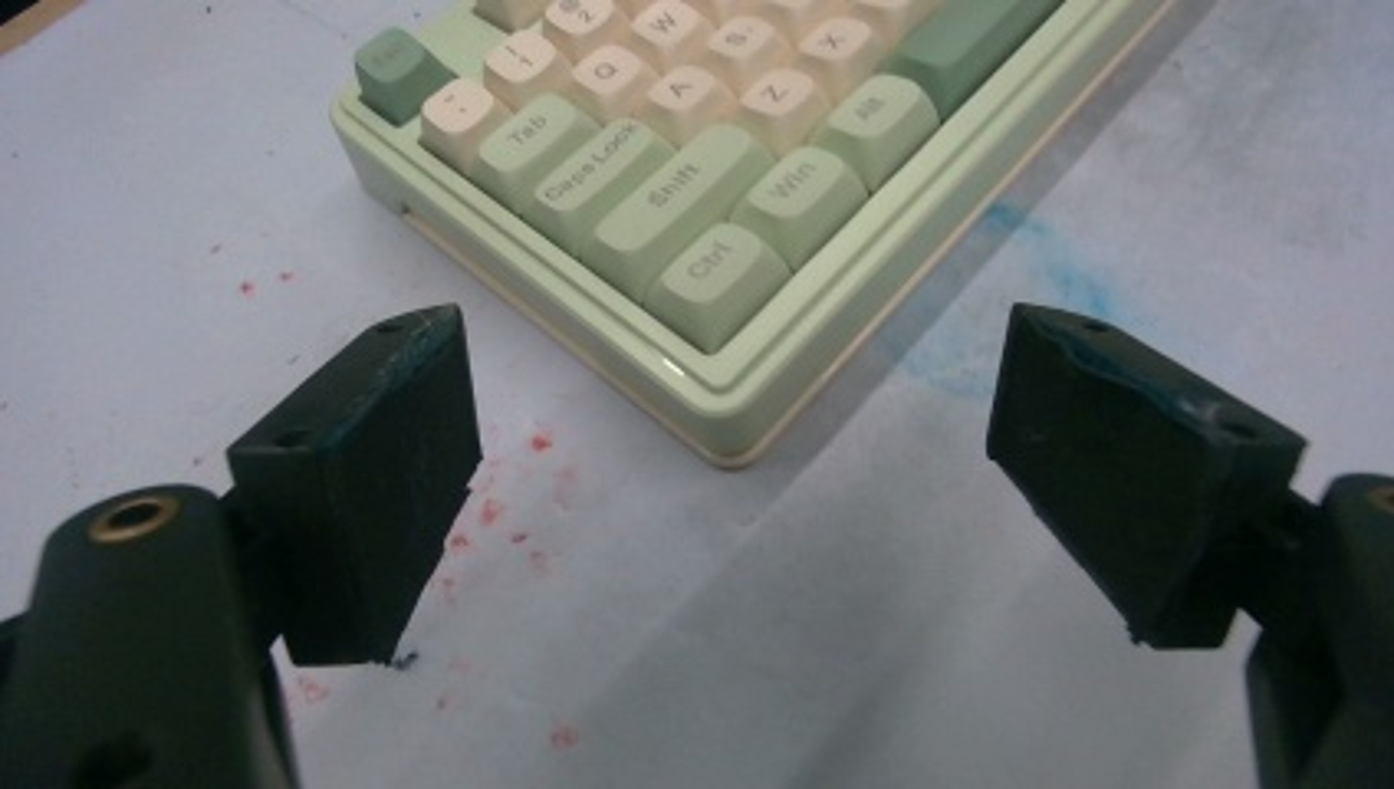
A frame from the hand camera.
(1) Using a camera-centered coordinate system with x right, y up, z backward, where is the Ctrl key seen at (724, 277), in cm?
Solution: (0.5, 2.1, -12.7)
